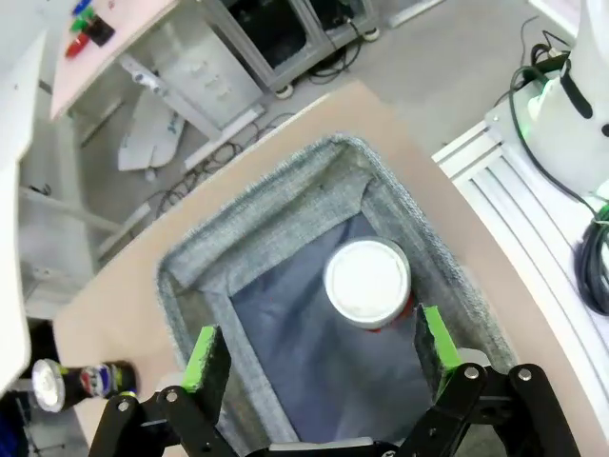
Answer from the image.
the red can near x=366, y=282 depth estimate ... 7.3 inches
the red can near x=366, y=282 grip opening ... 1.9 inches
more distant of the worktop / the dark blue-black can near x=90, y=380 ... the worktop
